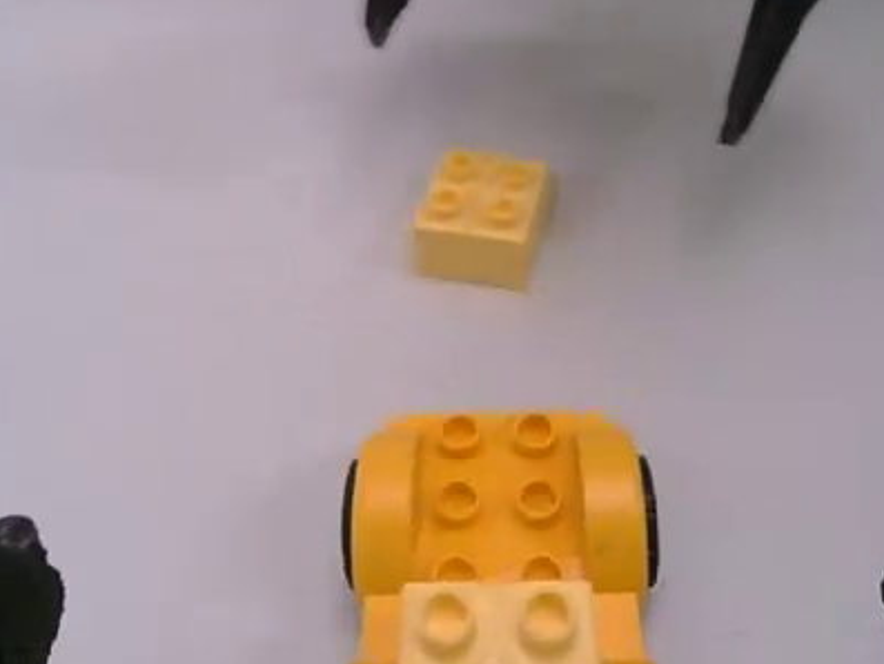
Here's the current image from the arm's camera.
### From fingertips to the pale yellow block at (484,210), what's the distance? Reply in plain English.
The pale yellow block at (484,210) is located 150 mm from the end effector's fingertips.

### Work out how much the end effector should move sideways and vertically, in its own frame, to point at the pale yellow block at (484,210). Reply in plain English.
In the gripper's own frame, pointing the fingers straight at the pale yellow block at (484,210) calls for a shift of 5 mm to the right and 21 mm down.

